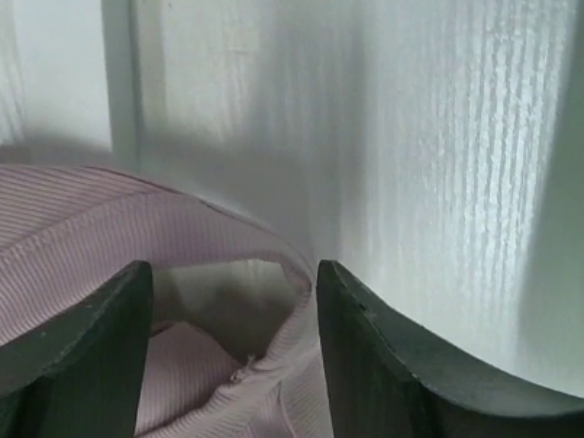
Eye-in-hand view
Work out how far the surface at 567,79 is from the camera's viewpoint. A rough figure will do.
17 centimetres.
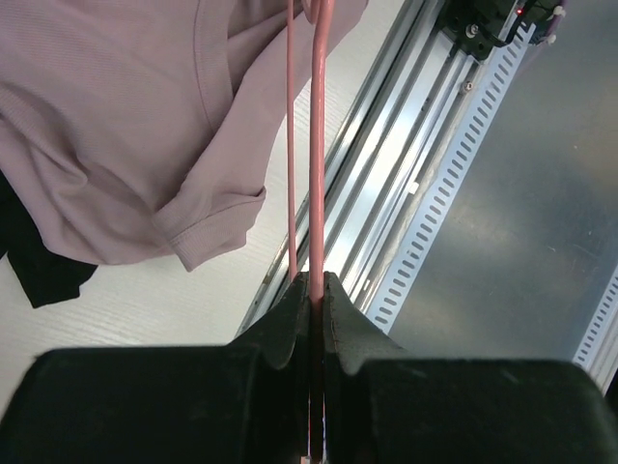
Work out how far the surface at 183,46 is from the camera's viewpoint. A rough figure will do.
27 centimetres.
